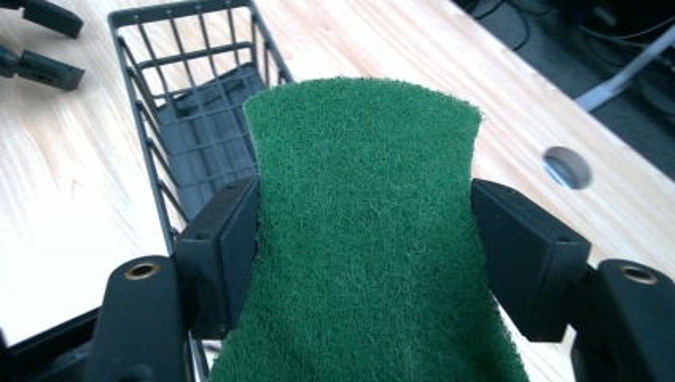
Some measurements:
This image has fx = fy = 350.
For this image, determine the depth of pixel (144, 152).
7.0 in
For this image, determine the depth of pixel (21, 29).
13.1 in
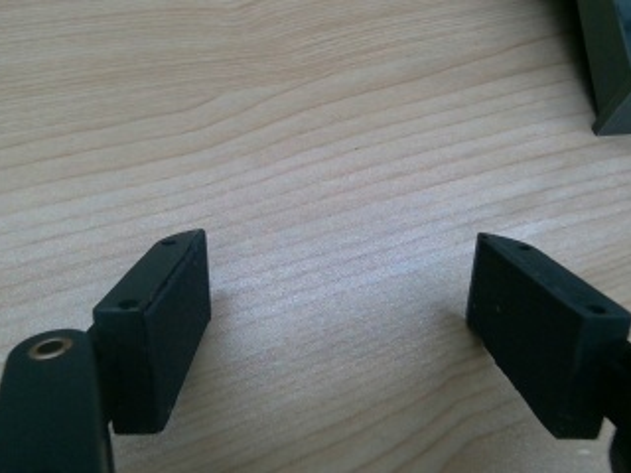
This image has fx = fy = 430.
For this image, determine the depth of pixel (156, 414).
2.6 in
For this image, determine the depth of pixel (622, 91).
5.4 in
